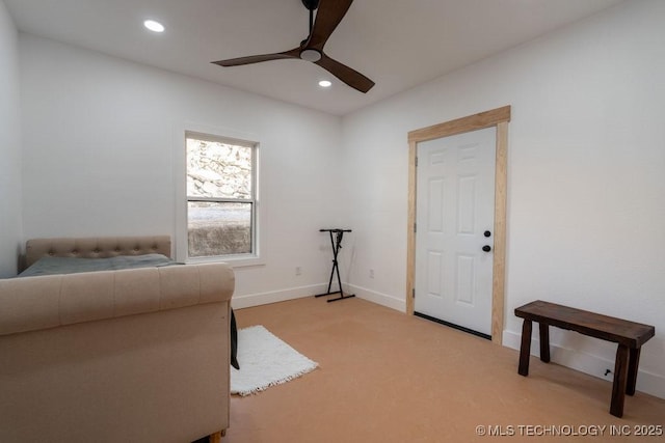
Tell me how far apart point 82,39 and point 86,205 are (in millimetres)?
1450

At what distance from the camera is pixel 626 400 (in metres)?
1.92

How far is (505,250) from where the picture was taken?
8.85 feet

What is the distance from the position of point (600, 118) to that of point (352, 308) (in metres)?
2.95

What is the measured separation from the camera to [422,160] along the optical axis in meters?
3.42

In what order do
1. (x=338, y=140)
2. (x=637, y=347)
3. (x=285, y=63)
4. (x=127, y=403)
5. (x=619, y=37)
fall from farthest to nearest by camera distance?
(x=338, y=140)
(x=285, y=63)
(x=619, y=37)
(x=637, y=347)
(x=127, y=403)

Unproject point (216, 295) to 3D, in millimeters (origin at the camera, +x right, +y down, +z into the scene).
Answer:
(-516, 328, 1331)

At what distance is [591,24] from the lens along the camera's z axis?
2.22m

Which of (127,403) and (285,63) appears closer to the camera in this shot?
(127,403)

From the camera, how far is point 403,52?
108 inches

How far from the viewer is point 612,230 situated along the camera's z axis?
2133mm

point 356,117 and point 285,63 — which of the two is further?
point 356,117

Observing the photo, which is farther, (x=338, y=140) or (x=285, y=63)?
(x=338, y=140)

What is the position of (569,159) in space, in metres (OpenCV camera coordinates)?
(1.85, -0.49, 2.33)

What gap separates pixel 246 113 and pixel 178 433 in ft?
10.8

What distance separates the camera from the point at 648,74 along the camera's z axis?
200 centimetres

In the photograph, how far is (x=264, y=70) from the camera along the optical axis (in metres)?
3.09

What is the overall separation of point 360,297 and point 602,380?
102 inches

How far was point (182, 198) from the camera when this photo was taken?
326 centimetres

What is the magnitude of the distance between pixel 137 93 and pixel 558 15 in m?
3.71

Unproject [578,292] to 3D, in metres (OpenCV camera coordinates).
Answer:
(1.88, 0.54, 2.29)

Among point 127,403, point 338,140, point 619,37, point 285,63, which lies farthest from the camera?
point 338,140

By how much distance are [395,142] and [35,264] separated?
359cm
